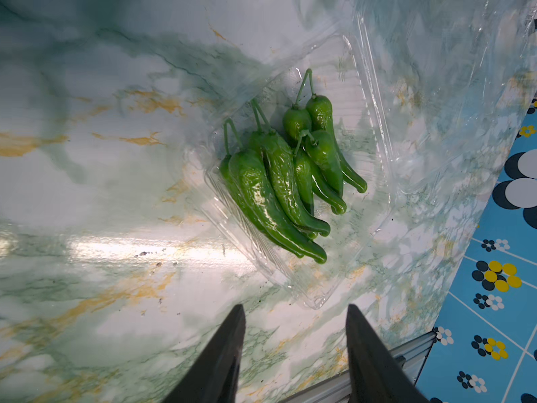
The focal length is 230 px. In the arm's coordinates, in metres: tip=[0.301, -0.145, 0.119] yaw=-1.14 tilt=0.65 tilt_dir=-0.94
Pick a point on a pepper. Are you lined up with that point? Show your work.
Pepper: pixel (319, 105)
Going straight down, the gripper lands at: (207, 220)
Gap right in the image ≈ 0.093 m
Gap up in the image ≈ 0.078 m
Image right, in the arm's axes = (cos(yaw), sin(yaw)) = (cos(-1.14), sin(-1.14)) = (0.418, -0.909)
Image up, in the arm's axes = (-sin(yaw), cos(yaw)) = (0.909, 0.418)
Move = gap right × image right + gap up × image up = 0.093 × (0.418, -0.909) + 0.078 × (0.909, 0.418) = (0.110, -0.052) m
Goal = tip + move = (0.301, -0.145) + (0.110, -0.052) = (0.411, -0.197) m
Length of the move = √(0.110² + (-0.052)²) = 0.122 m
Lined up (within 0.02 m)? 0.122 ≥ 0.02, so no
